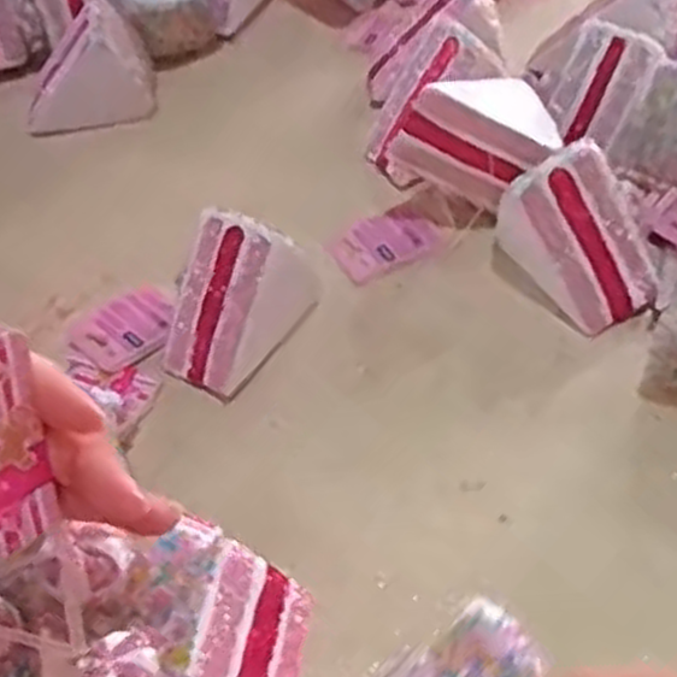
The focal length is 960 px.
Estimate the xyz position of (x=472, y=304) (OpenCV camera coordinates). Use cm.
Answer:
(7.4, -1.7, 54.5)

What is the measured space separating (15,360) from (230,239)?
0.939 feet

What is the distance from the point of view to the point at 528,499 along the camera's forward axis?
452mm

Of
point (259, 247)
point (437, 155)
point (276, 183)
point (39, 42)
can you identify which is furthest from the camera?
point (39, 42)

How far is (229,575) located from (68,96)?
1.555 ft

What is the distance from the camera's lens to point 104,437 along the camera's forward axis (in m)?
0.247

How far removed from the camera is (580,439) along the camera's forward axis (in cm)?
47.4

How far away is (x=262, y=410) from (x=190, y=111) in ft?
0.943

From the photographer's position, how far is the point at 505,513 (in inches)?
17.63

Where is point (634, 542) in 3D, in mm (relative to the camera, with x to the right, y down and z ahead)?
(134, 93, 430)

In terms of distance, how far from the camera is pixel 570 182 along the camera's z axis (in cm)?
51.2

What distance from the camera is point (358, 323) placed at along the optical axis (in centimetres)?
54.0

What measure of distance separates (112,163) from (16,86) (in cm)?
11.4

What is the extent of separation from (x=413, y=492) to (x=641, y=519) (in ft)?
0.347

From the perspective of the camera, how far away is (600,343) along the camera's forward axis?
0.512 metres

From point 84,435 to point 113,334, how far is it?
31.0 centimetres

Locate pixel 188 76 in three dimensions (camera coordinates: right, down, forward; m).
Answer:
(-0.109, -0.185, 0.729)

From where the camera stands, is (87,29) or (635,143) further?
(87,29)

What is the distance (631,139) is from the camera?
0.581 metres

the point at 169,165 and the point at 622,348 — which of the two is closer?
the point at 622,348

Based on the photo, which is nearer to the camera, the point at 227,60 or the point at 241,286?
the point at 241,286

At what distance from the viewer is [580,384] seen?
0.498 metres

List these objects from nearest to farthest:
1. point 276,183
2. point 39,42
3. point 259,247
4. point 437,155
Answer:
point 259,247 < point 437,155 < point 276,183 < point 39,42
